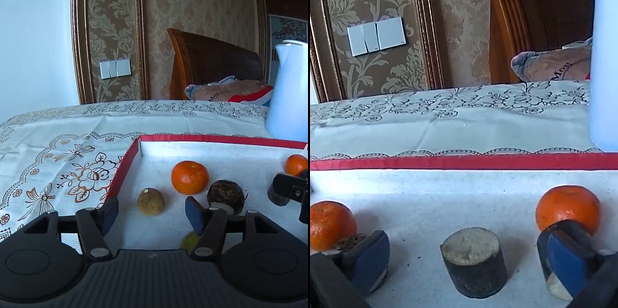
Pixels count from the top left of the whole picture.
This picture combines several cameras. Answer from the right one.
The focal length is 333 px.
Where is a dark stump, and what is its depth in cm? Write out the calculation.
Location: (474, 268)
Edge pixels: (448, 272), (502, 254)
Size in pixels = √((502 − 448)² + (272 − 254)²) = 57 px
Actual size ≈ 3.1 cm
Distance from the camera = focal length × actual size / size in pixels = 333 × 3.1 / 57 = 18.1 cm
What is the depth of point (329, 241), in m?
0.216
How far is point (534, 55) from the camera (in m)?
1.115
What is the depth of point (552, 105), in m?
0.458
